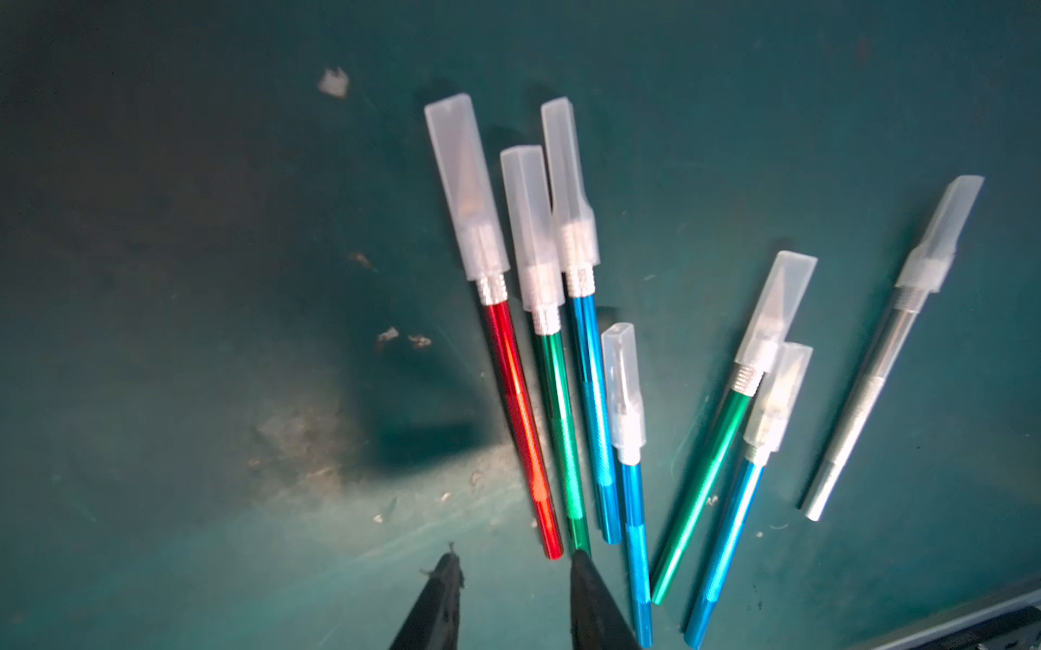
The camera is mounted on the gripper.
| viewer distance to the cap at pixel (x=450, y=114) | 93 millimetres |
